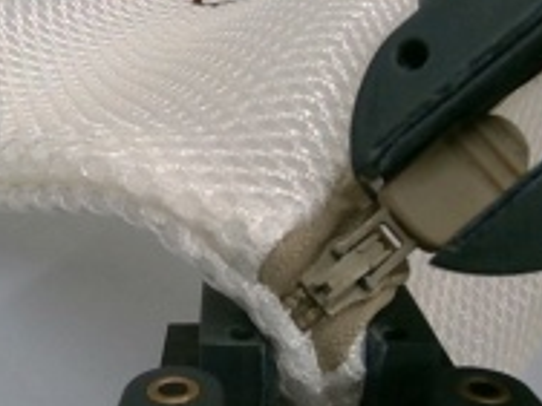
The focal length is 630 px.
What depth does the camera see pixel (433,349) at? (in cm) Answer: 7.1
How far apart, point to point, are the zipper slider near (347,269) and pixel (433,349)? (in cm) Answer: 1.3
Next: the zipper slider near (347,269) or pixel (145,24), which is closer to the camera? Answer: zipper slider near (347,269)
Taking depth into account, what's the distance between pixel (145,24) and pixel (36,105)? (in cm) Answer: 6.1
